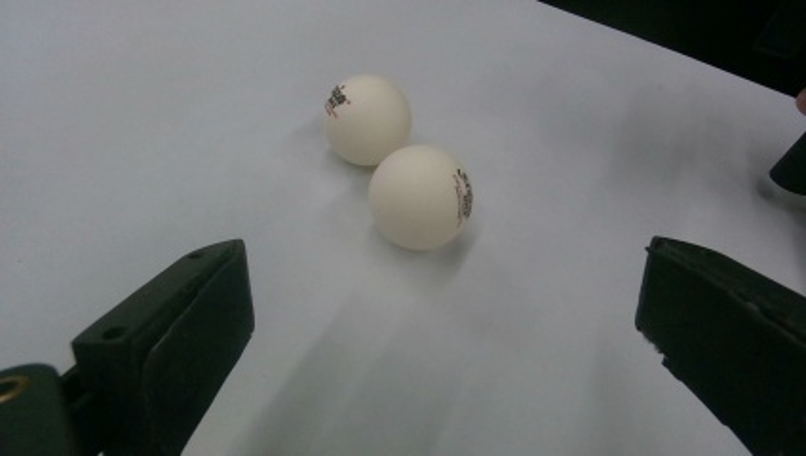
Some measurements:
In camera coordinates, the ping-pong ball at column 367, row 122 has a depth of 17.1 centimeters.
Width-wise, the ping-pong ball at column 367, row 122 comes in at 3.7 centimeters.
